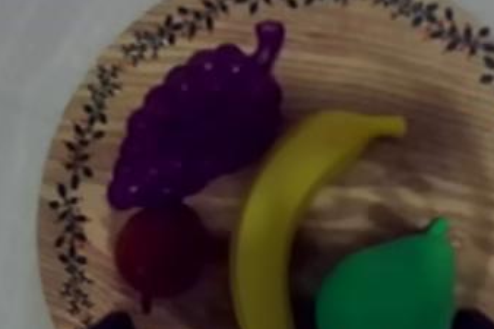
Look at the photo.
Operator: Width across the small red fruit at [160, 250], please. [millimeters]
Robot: Around 52 mm, I'd say.
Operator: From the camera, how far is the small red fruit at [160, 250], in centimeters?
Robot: It's 27.9 cm away.
